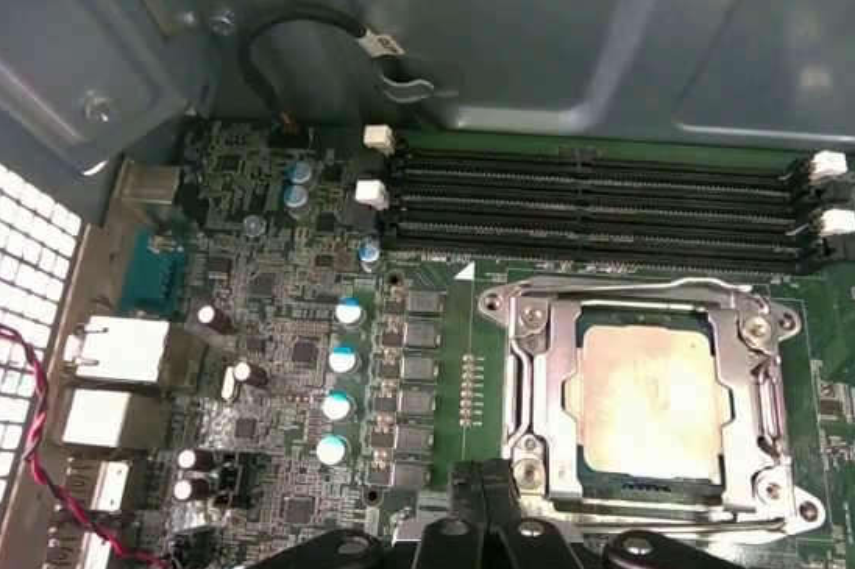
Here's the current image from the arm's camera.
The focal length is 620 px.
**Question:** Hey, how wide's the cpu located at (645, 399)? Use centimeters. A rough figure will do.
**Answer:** 5 centimeters

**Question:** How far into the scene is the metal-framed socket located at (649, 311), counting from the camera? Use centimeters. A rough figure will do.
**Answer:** 19 centimeters

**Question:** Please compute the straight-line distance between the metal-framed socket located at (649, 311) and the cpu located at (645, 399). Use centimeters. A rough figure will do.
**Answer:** 3 centimeters

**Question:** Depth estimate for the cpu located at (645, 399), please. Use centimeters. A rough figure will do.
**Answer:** 18 centimeters

